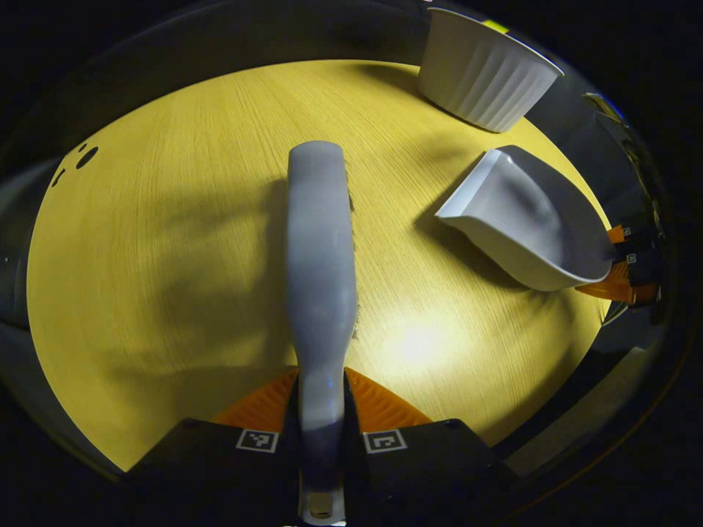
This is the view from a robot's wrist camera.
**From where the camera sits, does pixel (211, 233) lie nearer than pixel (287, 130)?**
yes

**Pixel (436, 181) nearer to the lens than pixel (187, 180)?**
no

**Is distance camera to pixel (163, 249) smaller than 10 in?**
yes

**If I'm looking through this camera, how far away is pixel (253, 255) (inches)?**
~6 in

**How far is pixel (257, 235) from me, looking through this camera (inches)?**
~6 in

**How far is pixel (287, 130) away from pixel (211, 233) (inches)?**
~5 in

